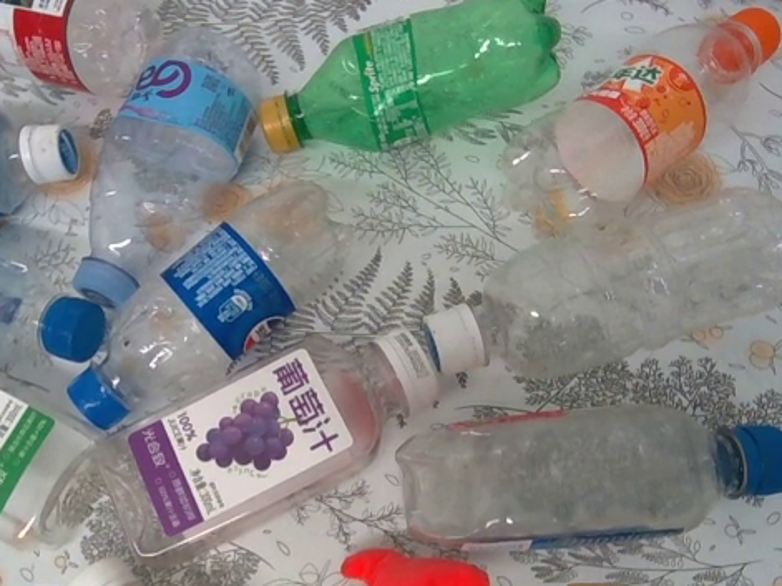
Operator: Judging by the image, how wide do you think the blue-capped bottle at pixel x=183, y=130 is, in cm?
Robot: 6
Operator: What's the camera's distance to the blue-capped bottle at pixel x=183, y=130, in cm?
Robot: 34
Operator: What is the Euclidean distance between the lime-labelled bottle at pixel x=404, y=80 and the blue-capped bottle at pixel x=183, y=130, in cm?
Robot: 12
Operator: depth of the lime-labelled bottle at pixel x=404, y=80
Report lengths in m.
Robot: 0.33
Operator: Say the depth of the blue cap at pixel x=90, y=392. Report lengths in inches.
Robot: 12
